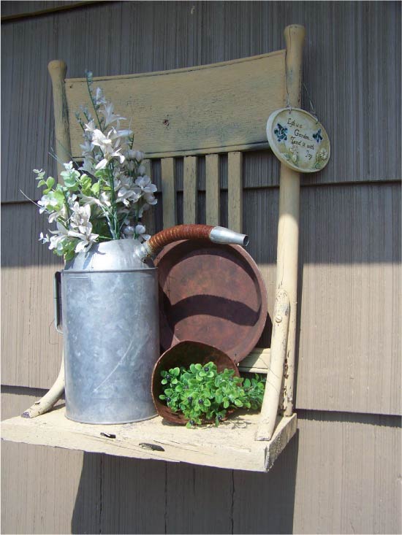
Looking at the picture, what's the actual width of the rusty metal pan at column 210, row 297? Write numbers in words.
Twenty-three centimetres
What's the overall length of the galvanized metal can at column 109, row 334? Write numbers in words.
Thirty centimetres
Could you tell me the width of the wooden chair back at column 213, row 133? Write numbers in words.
Forty-three centimetres
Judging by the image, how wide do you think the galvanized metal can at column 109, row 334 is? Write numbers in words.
Sixteen centimetres
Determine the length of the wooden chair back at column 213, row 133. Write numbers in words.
Sixty-four centimetres
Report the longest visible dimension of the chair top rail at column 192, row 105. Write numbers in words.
Thirty-nine centimetres
